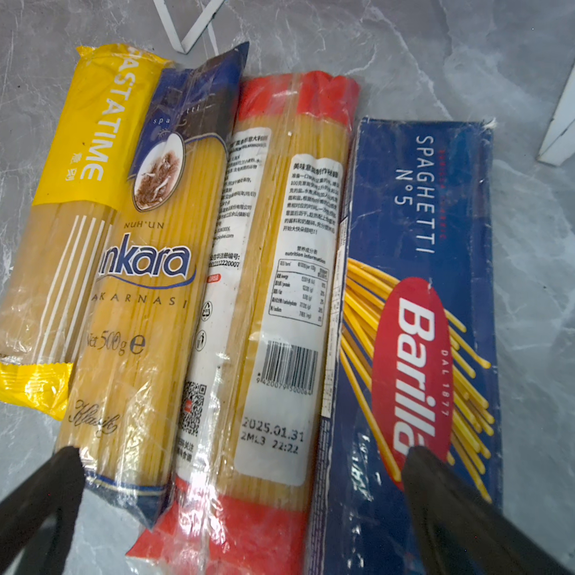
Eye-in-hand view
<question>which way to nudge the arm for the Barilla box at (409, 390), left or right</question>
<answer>Right, judging by the image.</answer>
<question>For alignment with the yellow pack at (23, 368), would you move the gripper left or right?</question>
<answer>Pretty sure it's left.</answer>
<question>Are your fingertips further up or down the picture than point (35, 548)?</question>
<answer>In the picture, the fingertips appear further up.</answer>
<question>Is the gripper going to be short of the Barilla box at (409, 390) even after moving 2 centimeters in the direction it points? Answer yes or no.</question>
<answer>yes</answer>
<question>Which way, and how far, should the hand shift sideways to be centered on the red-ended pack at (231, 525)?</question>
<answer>Just about 0.6 centimeters to the left.</answer>
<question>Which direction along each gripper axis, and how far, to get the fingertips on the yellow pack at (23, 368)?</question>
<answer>The gripper should go 12.3 centimeters to the left, 3.7 centimeters down and 8.0 centimeters forward.</answer>
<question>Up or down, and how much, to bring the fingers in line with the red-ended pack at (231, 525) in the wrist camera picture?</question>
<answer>That's 6.8 centimeters down, gripper frame.</answer>
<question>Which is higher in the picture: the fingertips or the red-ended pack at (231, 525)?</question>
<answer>The fingertips are higher in the picture.</answer>
